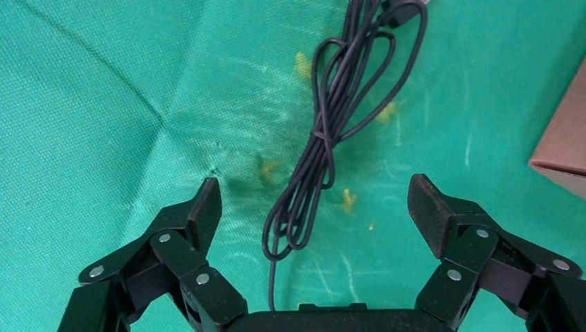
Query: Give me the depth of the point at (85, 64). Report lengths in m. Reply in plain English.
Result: The point at (85, 64) is at a depth of 0.124 meters.
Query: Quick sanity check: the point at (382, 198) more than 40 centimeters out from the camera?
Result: No
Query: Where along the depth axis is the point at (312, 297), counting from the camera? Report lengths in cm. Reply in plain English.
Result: Measured from the camera, the point at (312, 297) is 18.5 centimeters away.
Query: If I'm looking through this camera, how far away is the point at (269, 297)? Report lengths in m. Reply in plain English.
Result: From where the picture was taken, the point at (269, 297) is about 0.174 meters away.
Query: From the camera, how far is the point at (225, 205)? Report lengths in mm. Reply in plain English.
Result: Measured from the camera, the point at (225, 205) is 155 millimeters away.
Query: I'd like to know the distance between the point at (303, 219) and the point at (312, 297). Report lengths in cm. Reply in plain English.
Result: As the crow flies, the point at (303, 219) to the point at (312, 297) is 5.7 centimeters.
